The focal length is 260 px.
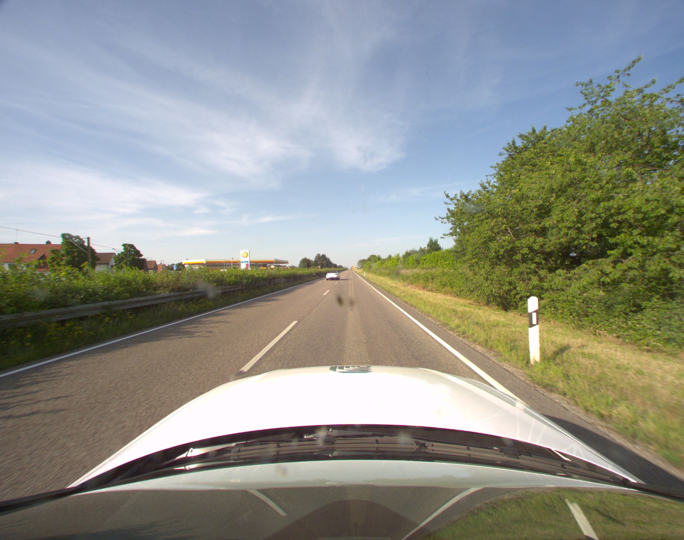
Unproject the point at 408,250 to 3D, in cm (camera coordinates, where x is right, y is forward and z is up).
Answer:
(1714, 7145, 491)

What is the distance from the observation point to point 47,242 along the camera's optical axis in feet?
171

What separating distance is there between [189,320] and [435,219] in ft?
36.1

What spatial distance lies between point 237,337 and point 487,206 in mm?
10097

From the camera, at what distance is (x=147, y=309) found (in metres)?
8.17

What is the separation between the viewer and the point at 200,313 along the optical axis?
946 centimetres

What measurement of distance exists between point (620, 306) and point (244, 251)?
6208cm

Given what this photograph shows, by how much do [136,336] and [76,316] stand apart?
134cm

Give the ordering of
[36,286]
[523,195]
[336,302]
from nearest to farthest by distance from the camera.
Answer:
[36,286], [523,195], [336,302]

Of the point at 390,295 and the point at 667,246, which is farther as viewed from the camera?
the point at 390,295

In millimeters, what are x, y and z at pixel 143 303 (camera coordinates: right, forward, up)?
(-6325, 7980, -1080)

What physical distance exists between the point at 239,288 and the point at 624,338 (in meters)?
15.5

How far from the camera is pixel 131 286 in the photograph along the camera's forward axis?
7909mm

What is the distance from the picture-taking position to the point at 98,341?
19.3 feet

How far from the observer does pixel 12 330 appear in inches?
191

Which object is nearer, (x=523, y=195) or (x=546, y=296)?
(x=546, y=296)

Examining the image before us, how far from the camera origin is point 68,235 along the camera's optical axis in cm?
4130

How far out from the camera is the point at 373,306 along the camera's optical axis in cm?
1062

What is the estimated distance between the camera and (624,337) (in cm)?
625

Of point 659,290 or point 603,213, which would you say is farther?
point 603,213

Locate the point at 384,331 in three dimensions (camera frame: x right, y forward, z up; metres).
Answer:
(0.90, 6.21, -1.52)

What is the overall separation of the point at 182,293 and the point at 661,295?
48.5ft

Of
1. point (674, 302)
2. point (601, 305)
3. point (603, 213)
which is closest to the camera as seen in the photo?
point (674, 302)
